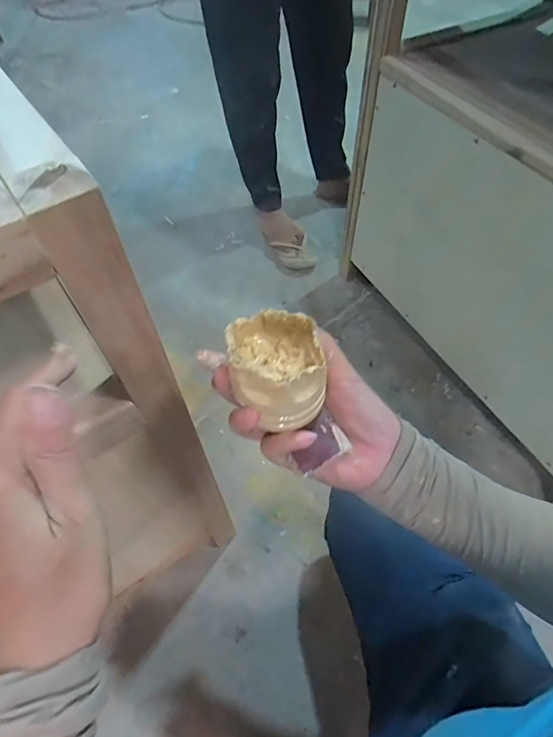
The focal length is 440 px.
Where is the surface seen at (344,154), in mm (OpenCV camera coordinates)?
(200, -626, 1279)

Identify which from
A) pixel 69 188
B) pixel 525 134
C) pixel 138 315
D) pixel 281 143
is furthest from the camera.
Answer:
pixel 281 143

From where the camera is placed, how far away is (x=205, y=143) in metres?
1.564

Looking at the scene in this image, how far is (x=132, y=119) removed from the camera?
1667 mm

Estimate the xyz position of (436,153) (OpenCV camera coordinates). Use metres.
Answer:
(0.274, -0.368, 0.750)

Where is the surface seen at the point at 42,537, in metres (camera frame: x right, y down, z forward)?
(-0.091, 0.066, 0.170)

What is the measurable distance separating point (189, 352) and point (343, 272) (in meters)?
0.473

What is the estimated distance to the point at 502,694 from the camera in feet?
1.326

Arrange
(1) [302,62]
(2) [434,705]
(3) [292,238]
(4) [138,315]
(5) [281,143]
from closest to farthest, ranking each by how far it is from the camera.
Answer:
(4) [138,315] → (2) [434,705] → (1) [302,62] → (3) [292,238] → (5) [281,143]

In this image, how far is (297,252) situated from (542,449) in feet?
2.560

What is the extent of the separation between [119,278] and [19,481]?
0.140 m

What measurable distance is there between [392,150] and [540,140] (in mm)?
293

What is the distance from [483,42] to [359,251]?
44.7cm

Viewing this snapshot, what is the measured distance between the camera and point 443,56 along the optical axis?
0.750m

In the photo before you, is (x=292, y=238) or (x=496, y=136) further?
(x=292, y=238)

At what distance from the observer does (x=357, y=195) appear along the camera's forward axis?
984mm

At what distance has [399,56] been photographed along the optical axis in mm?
702

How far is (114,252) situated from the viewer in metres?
0.260

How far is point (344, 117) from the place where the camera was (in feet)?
3.851

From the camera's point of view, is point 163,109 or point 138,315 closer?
point 138,315

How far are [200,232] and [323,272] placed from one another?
38.9cm

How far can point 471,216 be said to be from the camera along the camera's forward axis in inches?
30.24
